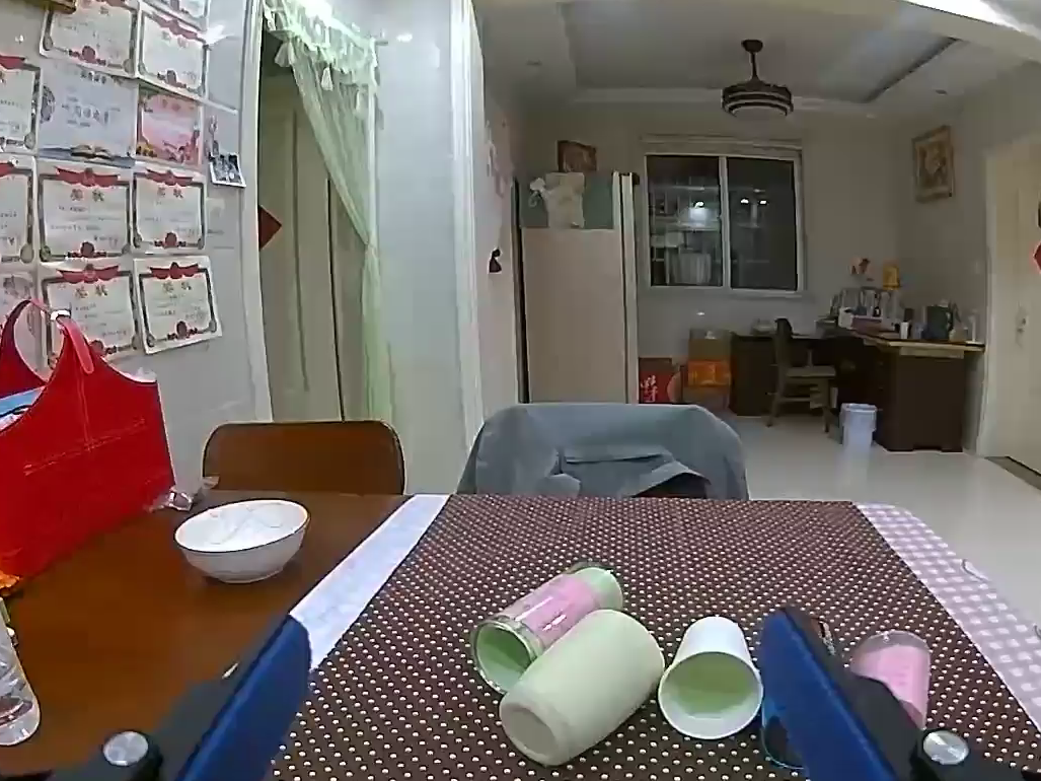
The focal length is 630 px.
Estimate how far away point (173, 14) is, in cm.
101.0
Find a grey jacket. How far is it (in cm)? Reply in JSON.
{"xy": [602, 450], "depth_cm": 112.2}
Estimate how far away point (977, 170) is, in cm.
304.3
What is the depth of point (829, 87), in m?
3.774
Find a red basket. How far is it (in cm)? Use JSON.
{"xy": [83, 459], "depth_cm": 74.3}
